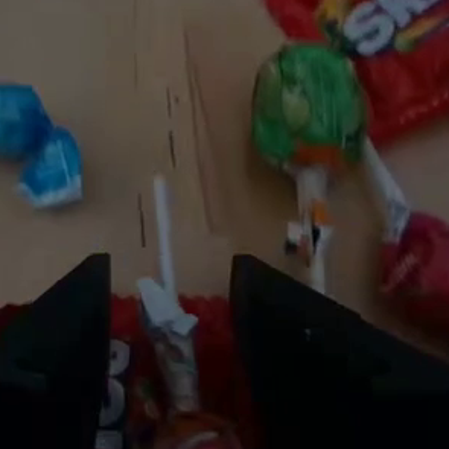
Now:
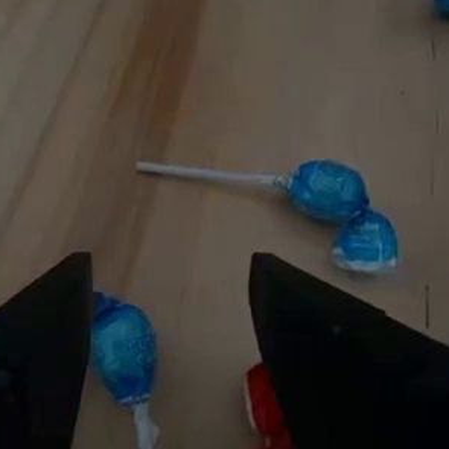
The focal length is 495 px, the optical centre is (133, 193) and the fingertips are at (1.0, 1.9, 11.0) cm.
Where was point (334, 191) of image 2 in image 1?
out of view
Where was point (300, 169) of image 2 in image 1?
out of view
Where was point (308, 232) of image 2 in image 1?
out of view
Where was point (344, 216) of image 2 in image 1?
[19, 145]
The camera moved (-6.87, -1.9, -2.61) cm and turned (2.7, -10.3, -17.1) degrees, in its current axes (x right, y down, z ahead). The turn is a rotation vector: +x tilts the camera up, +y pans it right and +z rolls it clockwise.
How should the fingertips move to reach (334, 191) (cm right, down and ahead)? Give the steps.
Match in image 1: out of view, so can't triangulate
Estimated depth ≈ 15.6 cm
Right of the camera = (x - centre x) · depth / focal length = (334 - 133) · 15.6 / 495 = 6.3 cm
Down from the camera = (y - centre y) · depth / focal length = (191 - 193) · 15.6 / 495 = -0.1 cm
From the fingertips = (right, down, depth) - fingertips = (6.3, -0.1, 15.6) - (1.0, 1.9, 11.0) = (5.3, -2.0, 4.6) cm
Between the fingers? no
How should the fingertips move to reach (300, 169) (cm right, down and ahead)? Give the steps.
Match in image 1: out of view, so can't triangulate
Estimated depth ≈ 16.3 cm
Right of the camera = (x - centre x) · depth / focal length = (300 - 133) · 16.3 / 495 = 5.5 cm
Down from the camera = (y - centre y) · depth / focal length = (169 - 193) · 16.3 / 495 = -0.8 cm
From the fingertips = (right, down, depth) - fingertips = (5.5, -0.8, 16.3) - (1.0, 1.9, 11.0) = (4.5, -2.7, 5.3) cm
Between the fingers? no
